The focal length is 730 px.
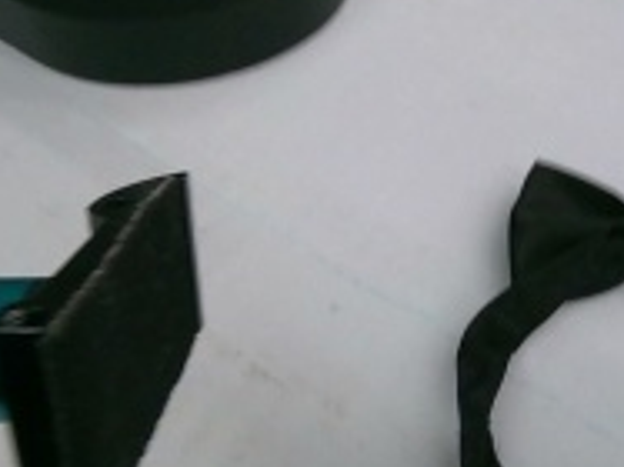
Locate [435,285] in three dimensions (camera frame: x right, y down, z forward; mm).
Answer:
(37, 15, 212)

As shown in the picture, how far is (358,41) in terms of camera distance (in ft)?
0.949

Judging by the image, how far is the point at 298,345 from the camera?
203 mm

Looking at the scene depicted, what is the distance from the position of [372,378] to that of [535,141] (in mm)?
107

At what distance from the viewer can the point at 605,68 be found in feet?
0.884

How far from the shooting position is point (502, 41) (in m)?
0.284

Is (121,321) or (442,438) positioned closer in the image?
(121,321)

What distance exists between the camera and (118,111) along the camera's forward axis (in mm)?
271

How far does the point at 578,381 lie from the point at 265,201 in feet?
0.361

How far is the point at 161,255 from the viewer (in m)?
0.091

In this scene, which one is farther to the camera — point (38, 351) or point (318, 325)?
point (318, 325)

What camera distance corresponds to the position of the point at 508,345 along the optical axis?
0.191 m

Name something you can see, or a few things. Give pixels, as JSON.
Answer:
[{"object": "black bow tie", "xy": [585, 231]}]

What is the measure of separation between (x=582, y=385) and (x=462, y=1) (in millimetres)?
182

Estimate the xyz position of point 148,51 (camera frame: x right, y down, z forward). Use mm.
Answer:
(-58, -66, 265)

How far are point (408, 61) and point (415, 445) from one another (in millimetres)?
155

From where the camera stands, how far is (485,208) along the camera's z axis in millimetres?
229

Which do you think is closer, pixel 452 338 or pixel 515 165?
pixel 452 338
